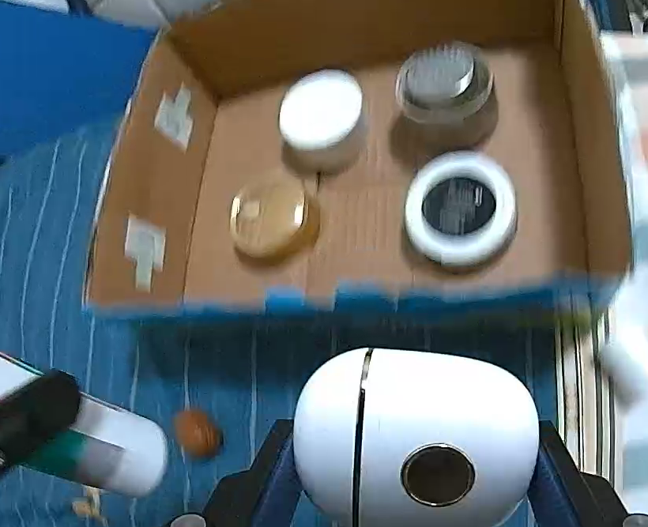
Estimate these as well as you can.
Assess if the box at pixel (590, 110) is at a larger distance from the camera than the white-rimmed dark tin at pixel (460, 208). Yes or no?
no
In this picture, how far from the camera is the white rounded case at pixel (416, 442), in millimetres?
about 94 millimetres
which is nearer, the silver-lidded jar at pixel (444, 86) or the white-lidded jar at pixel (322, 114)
the silver-lidded jar
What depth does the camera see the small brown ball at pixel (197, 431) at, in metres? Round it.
about 0.34 metres
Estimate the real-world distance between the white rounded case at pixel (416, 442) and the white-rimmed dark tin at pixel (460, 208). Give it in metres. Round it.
about 0.23 metres
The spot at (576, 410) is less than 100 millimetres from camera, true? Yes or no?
no
